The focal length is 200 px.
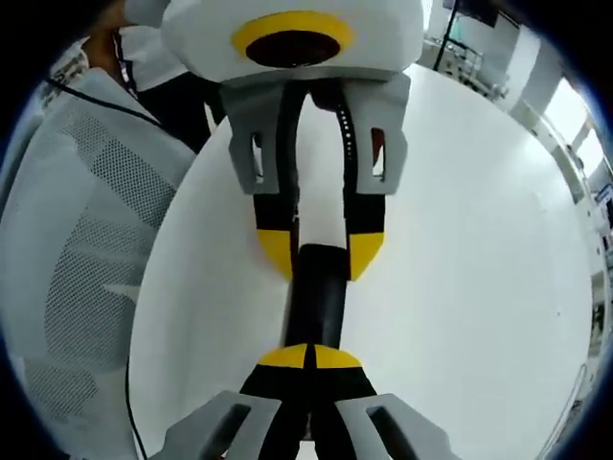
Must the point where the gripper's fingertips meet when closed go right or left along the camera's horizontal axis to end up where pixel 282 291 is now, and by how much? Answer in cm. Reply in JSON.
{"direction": "left", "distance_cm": 3.3}

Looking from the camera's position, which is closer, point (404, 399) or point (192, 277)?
point (404, 399)

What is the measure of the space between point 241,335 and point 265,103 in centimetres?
15.7

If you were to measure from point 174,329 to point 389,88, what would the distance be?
0.748ft

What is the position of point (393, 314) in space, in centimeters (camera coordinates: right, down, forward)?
(6.8, 5.6, 14.6)

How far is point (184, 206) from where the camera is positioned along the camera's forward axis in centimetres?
18.7

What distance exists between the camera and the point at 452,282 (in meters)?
0.153

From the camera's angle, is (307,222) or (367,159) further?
(307,222)

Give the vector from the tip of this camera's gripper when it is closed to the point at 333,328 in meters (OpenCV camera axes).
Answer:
(0.006, 0.004, 0.008)

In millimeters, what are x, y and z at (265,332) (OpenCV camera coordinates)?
(-34, 67, 145)

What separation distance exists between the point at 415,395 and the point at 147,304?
10.37 inches

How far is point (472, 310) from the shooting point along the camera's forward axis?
141mm

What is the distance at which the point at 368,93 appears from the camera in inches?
2.65

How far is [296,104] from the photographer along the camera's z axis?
88mm

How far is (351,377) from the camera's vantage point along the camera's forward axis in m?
0.072

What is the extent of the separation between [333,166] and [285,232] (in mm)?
113

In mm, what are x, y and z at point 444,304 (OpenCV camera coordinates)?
(121, 53, 146)

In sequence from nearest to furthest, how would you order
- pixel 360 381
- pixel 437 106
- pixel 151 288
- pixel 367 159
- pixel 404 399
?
pixel 360 381 → pixel 367 159 → pixel 404 399 → pixel 151 288 → pixel 437 106

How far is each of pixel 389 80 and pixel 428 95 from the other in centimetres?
38.6

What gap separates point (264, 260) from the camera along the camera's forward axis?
0.541 ft

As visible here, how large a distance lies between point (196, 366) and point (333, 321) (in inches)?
4.92

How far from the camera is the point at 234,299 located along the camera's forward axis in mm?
154

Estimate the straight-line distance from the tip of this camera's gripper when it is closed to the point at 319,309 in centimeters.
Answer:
1.5

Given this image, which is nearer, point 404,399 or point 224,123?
point 404,399

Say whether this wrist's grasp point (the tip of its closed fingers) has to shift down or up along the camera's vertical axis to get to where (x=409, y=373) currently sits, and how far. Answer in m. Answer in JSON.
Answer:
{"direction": "down", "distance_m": 0.050}

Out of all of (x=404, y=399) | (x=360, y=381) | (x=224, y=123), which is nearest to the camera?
(x=360, y=381)

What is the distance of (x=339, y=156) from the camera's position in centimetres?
20.3
